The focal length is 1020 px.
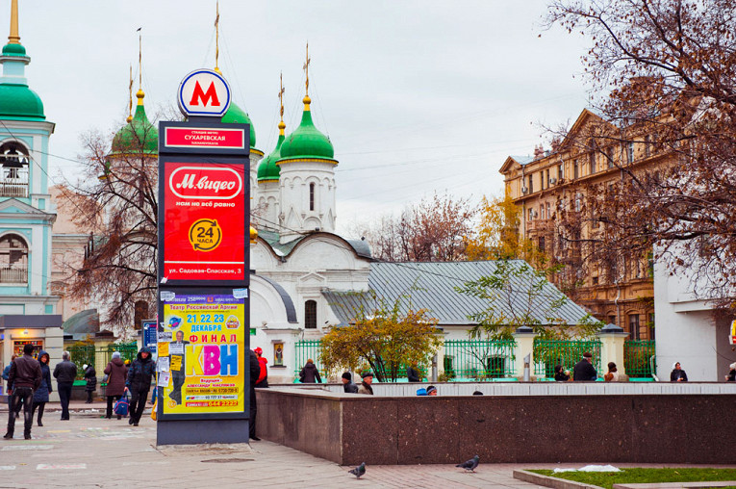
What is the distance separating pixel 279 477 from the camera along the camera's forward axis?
12.1 metres

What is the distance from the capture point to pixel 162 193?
15812 mm

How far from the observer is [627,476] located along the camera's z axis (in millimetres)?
11797

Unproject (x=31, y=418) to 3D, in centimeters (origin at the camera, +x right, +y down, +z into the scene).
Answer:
(-614, 317, 1864)

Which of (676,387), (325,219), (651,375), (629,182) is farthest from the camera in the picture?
(325,219)

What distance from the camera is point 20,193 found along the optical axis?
158 feet

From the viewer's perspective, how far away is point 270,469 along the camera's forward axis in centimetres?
1297

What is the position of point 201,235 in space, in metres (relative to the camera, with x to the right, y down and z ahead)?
(-2.59, -0.14, 15.91)

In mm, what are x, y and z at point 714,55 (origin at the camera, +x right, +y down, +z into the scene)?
(4881, -2664, 14406)

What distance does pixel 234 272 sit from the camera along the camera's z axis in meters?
15.9

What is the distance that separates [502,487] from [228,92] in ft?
26.7

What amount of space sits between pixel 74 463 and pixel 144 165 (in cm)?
2751

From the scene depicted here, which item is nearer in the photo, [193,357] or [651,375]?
[193,357]

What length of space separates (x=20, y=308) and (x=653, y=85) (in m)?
39.5

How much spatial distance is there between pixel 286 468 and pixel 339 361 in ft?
62.5

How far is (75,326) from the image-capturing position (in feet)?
179

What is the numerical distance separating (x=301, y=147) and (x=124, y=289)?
817 inches

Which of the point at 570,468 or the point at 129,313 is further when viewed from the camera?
the point at 129,313

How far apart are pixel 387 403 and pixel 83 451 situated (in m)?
5.15

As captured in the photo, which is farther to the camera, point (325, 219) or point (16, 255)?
point (325, 219)

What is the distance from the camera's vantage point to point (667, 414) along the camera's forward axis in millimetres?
14312

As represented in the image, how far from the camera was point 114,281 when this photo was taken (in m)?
40.6

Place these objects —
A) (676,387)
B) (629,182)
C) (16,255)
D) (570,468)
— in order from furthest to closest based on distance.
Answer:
(16,255) > (676,387) > (629,182) > (570,468)
